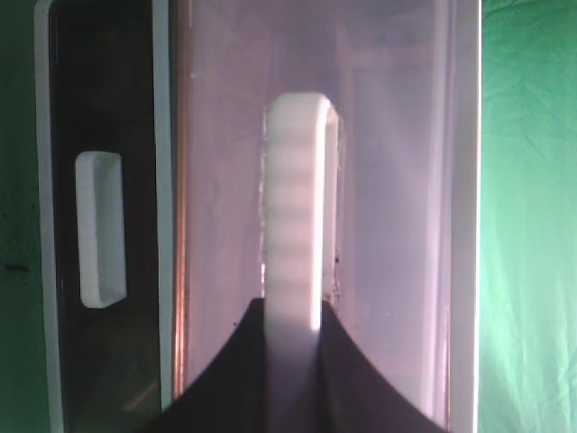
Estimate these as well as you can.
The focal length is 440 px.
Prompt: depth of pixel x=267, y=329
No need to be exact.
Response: 4 inches

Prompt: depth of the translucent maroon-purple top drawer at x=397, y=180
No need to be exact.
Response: 10 inches

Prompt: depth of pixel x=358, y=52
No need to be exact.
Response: 11 inches

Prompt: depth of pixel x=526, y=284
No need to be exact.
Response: 18 inches

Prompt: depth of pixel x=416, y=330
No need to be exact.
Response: 10 inches

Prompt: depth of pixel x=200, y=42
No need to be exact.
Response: 12 inches

